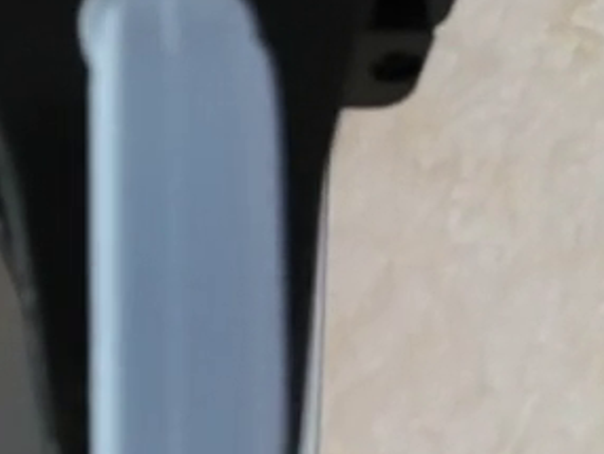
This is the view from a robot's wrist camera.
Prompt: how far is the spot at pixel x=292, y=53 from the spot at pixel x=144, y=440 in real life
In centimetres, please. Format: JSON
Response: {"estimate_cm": 4.7}

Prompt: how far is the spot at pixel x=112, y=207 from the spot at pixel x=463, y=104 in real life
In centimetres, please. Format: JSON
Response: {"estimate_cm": 31.6}

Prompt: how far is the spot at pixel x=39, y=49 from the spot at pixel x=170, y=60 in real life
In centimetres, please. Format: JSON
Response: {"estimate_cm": 3.0}

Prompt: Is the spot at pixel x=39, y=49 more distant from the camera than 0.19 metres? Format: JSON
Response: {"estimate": false}

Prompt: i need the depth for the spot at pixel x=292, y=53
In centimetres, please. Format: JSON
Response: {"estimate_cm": 10.3}

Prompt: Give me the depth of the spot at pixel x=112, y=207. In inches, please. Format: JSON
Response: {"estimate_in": 2.8}

